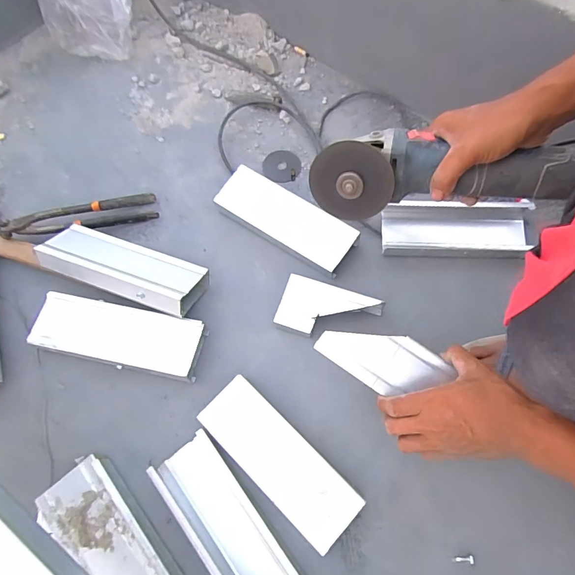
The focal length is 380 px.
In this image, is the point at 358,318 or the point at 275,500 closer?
the point at 275,500

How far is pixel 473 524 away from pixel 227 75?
0.831m

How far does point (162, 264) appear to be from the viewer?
0.559 m

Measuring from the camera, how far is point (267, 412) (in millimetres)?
472

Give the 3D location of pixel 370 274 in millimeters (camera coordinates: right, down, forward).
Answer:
(126, -19, 573)

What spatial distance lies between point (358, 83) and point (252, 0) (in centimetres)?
26.1

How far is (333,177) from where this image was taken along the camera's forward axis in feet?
1.380

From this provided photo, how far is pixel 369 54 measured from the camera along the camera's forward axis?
0.715 meters

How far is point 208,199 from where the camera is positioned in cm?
65.4

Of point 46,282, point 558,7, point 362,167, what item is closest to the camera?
point 362,167

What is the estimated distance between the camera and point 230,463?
17.92 inches

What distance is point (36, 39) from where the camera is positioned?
2.638 ft

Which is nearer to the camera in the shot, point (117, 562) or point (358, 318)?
point (117, 562)

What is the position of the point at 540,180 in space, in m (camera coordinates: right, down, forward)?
(0.258, -0.108, 0.383)

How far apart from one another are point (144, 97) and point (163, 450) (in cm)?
62.6

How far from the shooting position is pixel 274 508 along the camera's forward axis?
1.435ft

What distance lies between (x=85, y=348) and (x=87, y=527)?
214mm

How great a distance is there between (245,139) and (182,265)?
275 millimetres

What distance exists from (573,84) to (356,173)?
20.3 centimetres

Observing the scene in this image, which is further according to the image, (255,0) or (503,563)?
(255,0)

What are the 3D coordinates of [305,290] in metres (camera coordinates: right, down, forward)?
(0.026, 0.005, 0.530)

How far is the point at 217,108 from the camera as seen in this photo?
0.736m

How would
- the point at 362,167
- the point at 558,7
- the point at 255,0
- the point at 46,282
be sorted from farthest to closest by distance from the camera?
the point at 255,0 > the point at 46,282 > the point at 558,7 > the point at 362,167
